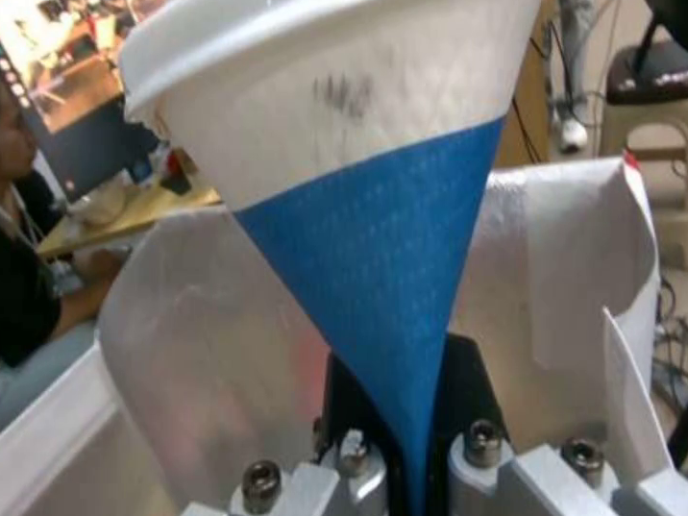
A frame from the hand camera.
(1) In three-dimensional space, how far apart are the surface at (193, 258) and the monitor at (87, 52), in metres? Return JSON.
Solution: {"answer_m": 1.004}
(2) The surface at (193, 258) and the monitor at (87, 52): which of them is farther from the lens? Return JSON.
Solution: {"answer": "monitor at (87, 52)"}
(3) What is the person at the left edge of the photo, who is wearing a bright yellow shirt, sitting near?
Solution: The person's shirt is black rather than yellow, and the person is sitting near a desk.
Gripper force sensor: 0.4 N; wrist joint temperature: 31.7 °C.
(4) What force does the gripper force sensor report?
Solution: The gripper force sensor reports a force of 0.4 N.
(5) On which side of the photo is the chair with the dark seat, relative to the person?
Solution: To the right of the person
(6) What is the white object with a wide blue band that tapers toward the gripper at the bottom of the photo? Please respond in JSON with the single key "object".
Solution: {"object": "paper cup"}
